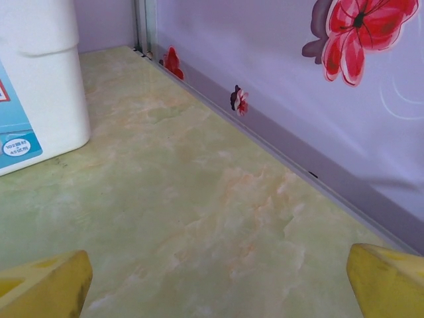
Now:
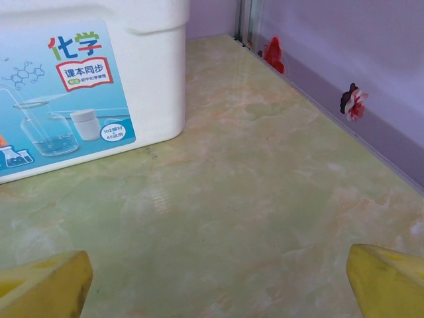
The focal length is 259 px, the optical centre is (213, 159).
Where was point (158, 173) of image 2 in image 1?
[70, 179]
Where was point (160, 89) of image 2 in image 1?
[61, 103]
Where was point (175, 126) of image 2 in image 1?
[82, 135]
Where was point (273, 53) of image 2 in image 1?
[172, 62]
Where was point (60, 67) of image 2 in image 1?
out of view
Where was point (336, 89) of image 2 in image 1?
[225, 91]
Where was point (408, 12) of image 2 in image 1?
[261, 31]
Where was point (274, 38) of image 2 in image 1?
[171, 48]
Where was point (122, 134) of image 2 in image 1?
[27, 147]
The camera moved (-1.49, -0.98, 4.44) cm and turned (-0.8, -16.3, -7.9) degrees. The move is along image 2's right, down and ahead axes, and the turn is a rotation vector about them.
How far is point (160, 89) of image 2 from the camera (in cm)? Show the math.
In image 1: (61, 103)
Lens distortion: small
Without the rotation = (61, 103) rotated by (0.8, 16.3, 7.9) degrees = (155, 92)
Disparity in x = 155 − 160 = -5 px, too small to triangulate
Estimated depth ≈ 19.3 cm
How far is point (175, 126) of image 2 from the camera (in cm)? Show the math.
In image 1: (82, 135)
Lens distortion: small
Without the rotation = (82, 135) rotated by (0.8, 16.3, 7.9) degrees = (169, 122)
Disparity in x = 169 − 175 = -6 px, too small to triangulate
Estimated depth ≈ 23.1 cm
